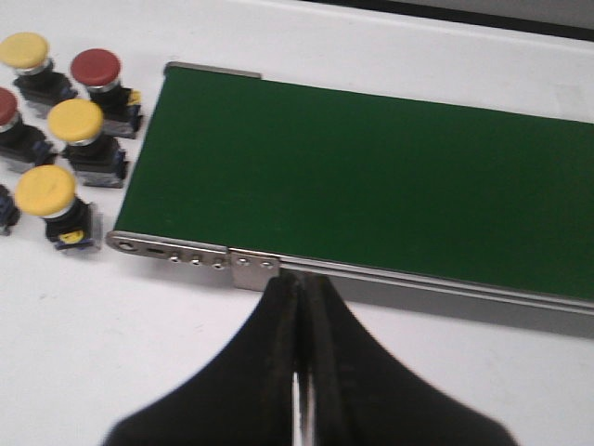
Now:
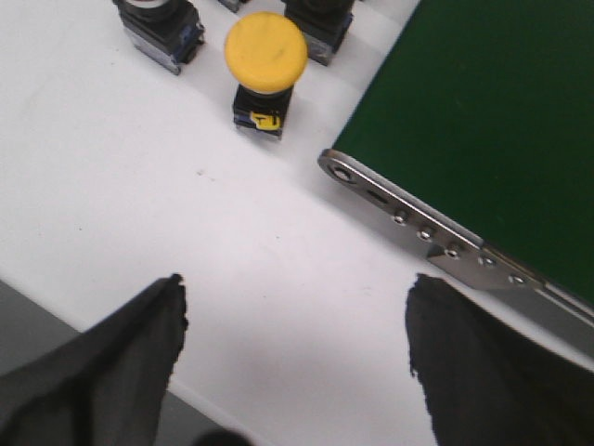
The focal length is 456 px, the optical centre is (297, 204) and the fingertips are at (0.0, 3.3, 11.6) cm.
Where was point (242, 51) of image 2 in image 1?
[26, 195]
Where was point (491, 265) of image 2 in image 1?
[246, 262]
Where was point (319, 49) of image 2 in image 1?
[110, 179]
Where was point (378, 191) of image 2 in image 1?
[152, 246]
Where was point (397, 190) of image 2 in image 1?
[159, 239]
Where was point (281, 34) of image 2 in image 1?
[51, 175]
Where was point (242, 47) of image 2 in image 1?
[26, 193]
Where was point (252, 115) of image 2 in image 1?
[62, 236]
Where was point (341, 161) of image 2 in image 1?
[119, 236]
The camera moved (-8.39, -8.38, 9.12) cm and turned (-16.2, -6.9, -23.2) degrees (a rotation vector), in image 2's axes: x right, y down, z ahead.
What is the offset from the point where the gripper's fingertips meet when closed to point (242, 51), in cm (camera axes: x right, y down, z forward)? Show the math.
In image 1: (26, 195)
Lens distortion: small
Without the rotation = (26, 195) rotated by (16.2, 6.9, 23.2) degrees = (128, -30)
Disparity in x = 128 - 242 = -114 px
Pixels from centre = 128 - 297 = -169 px
Depth = (focal length * move right - pixels from centre * move ahead) / disparity = (456 * (-8.39) - (-169) * 9.12) / (-114) = (-3825.84 - (-1541.28)) / (-114) = -2284.56 / (-114) = 20.0 cm
Right of the camera = (x - centre x) * depth / focal length = (242 - 297) * 20.0 / 456 = -2.4 cm
Down from the camera = (y - centre y) * depth / focal length = (51 - 204) * 20.0 / 456 = -6.7 cm
From the fingertips = (right, down, depth) - fingertips = (-2.4, -6.7, 20.0) - (0.0, 3.3, 11.6) = (-2.4, -10.0, 8.4) cm
Is that point where the fingertips would close? no
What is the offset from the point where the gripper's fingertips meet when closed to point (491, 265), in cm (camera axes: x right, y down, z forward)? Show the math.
In image 1: (246, 262)
Lens distortion: small
Without the rotation = (246, 262) rotated by (16.2, 6.9, 23.2) degrees = (307, 122)
Disparity in x = 307 - 491 = -184 px
Pixels from centre = 307 - 297 = 10 px
Depth = (focal length * move right - pixels from centre * move ahead) / disparity = (456 * (-8.39) - 10 * 9.12) / (-184) = (-3825.84 - 91.2) / (-184) = -3917.04 / (-184) = 21.3 cm
Right of the camera = (x - centre x) * depth / focal length = (491 - 297) * 21.3 / 456 = 9.1 cm
Down from the camera = (y - centre y) * depth / focal length = (265 - 204) * 21.3 / 456 = 2.8 cm
From the fingertips = (right, down, depth) - fingertips = (9.1, 2.8, 21.3) - (0.0, 3.3, 11.6) = (9.1, -0.5, 9.7) cm
Is that point where the fingertips would close? no
